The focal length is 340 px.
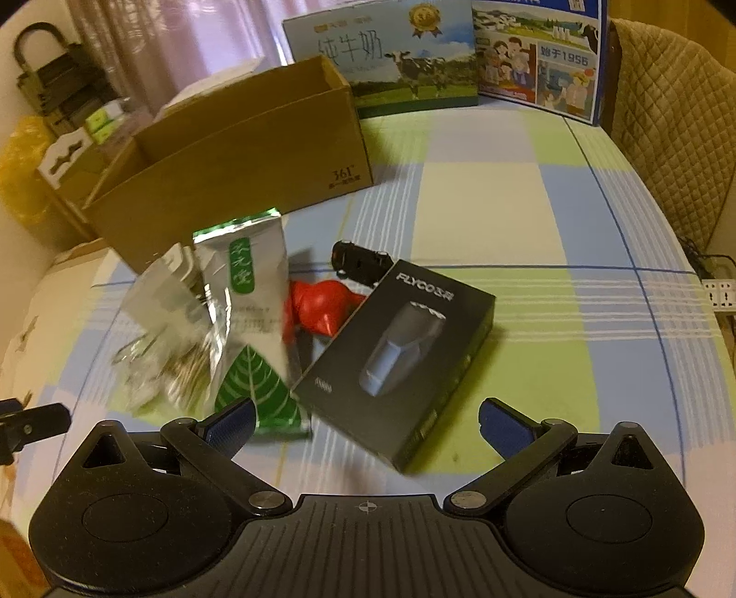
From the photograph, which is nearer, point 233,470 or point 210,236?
point 233,470

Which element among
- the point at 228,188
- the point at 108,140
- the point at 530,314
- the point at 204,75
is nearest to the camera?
the point at 530,314

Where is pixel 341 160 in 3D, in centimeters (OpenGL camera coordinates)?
(-2.7, 16.9, -34.4)

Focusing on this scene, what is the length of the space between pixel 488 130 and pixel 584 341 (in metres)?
0.342

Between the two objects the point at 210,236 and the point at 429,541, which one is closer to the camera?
the point at 429,541

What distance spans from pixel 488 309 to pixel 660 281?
8.08 inches

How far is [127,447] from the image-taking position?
2.54 inches

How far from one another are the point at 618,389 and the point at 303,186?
0.362 metres

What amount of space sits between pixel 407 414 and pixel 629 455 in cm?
13.4

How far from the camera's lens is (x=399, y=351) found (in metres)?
0.212

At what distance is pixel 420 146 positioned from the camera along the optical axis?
1.368 ft

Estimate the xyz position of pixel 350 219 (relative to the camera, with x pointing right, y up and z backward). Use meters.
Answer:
(-0.017, 0.105, -0.358)

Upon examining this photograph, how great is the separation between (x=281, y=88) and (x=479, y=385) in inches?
18.99

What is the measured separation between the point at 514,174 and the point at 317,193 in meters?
0.232

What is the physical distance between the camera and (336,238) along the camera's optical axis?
34.5cm

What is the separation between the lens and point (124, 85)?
45.79 inches

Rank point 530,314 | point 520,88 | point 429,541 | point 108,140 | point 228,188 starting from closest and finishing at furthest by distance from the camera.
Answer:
point 429,541
point 530,314
point 228,188
point 520,88
point 108,140

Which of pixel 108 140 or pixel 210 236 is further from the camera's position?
pixel 108 140

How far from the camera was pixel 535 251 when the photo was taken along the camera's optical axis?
0.952 feet

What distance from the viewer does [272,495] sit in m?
0.059

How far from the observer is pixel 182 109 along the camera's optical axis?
399 millimetres

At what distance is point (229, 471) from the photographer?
0.066m

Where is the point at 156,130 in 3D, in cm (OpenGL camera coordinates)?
(-33.0, 29.3, -40.7)
